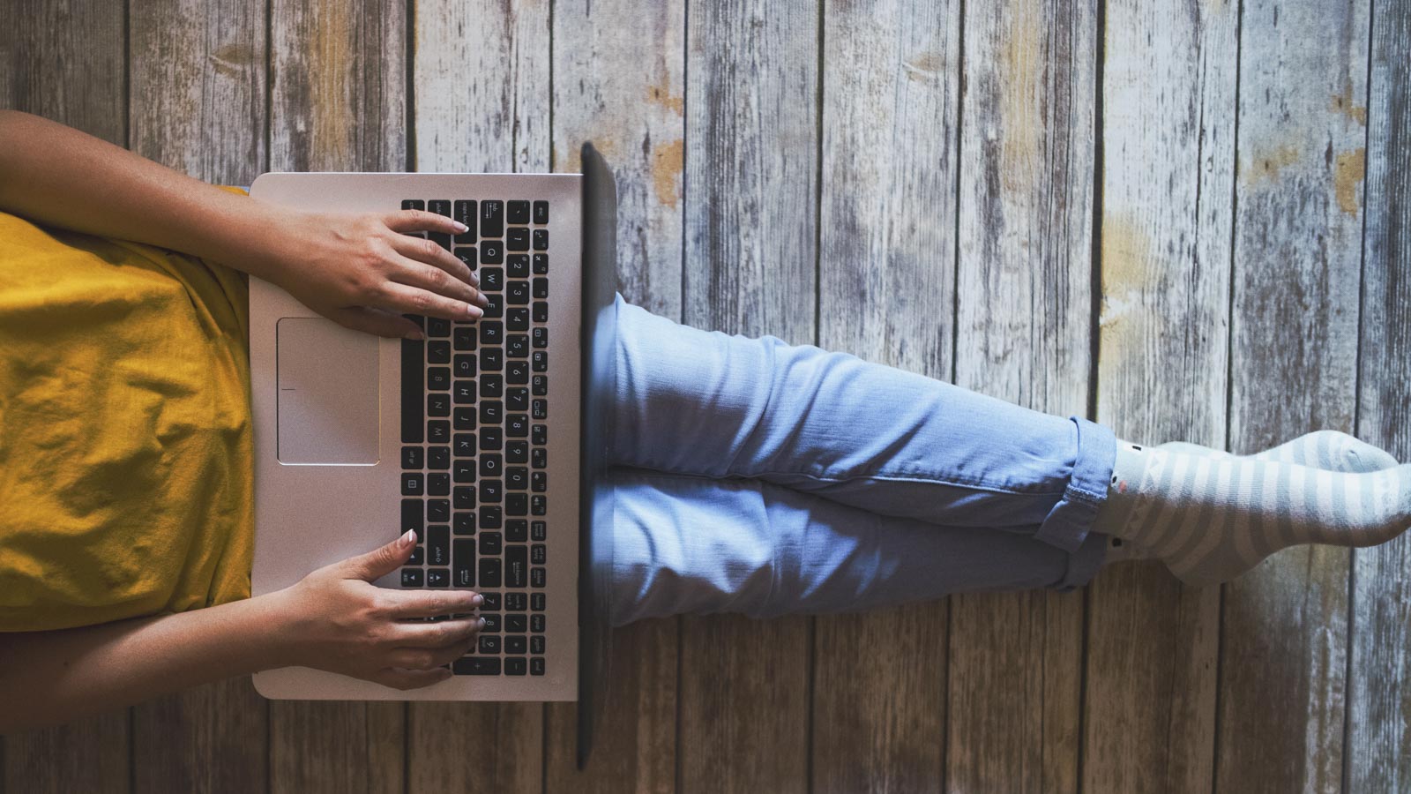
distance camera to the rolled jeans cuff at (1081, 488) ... 80.0 cm
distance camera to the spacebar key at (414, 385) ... 76.8 cm
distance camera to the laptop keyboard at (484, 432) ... 77.0 cm
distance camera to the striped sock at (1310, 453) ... 87.0 cm
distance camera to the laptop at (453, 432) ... 77.1 cm
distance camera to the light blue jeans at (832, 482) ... 81.3 cm
